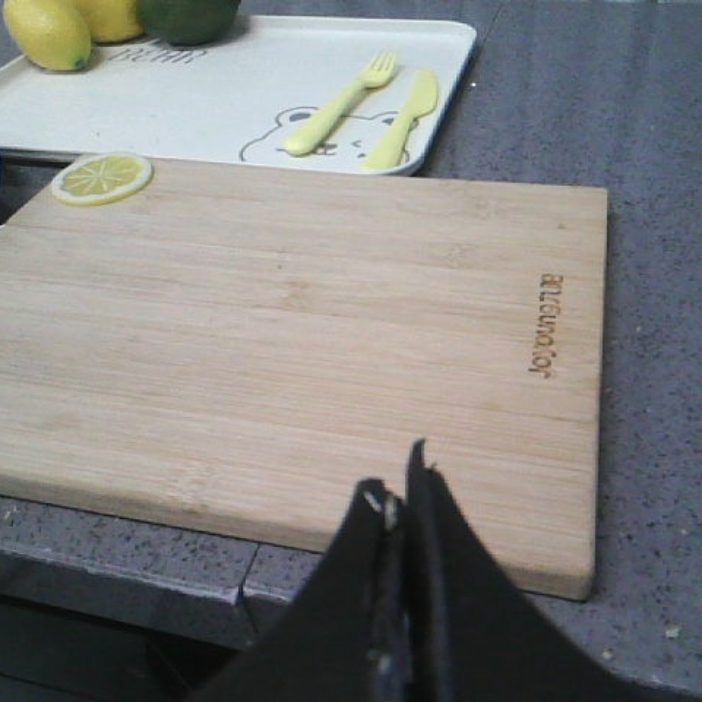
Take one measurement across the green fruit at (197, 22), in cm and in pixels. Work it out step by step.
True size ≈ 7.9 cm
Edges: (139, 22), (233, 22)
Size in pixels = 233 - 139 = 94 px
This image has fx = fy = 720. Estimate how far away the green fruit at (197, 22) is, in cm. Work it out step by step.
Distance = focal length × true size / size in pixels = 720 × 7.9 / 94 = 60.5 cm
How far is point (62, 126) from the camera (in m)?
0.533
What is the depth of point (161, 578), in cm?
25.3
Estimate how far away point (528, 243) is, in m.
0.364
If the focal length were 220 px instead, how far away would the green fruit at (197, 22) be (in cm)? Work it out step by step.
Distance = focal length × true size / size in pixels = 220 × 7.9 / 94 = 18.5 cm
